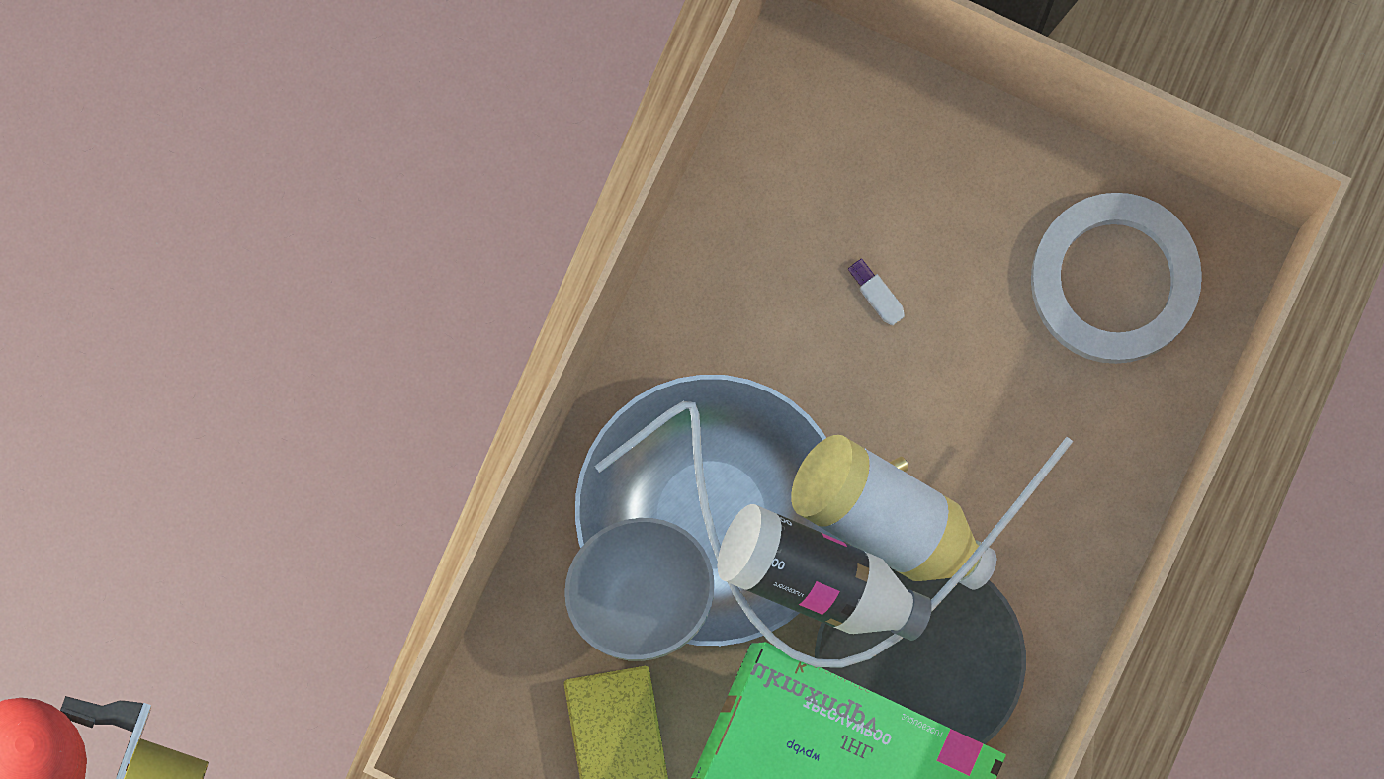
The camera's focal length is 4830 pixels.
Question: How far back from the lens is the surface at column 1209, row 432? In meters, please. Use a full sentence.
Answer: The surface at column 1209, row 432 sits 3.18 meters from the camera.

Question: The bottle near column 887, row 513 is how far from the bowl near column 640, row 589? In meters, please. Use a full sentence.
Answer: The distance from the bowl near column 640, row 589 to the bottle near column 887, row 513 is 0.18 meters.

Question: Report the depth value at the bowl near column 640, row 589. In meters, please. Use a full sentence.
Answer: Measured from the camera, the bowl near column 640, row 589 is 3.17 meters away.

Question: What's the depth to the bottle near column 887, row 513? In meters, please. Use a full sentence.
Answer: From where the picture was taken, the bottle near column 887, row 513 is about 3.10 meters away.

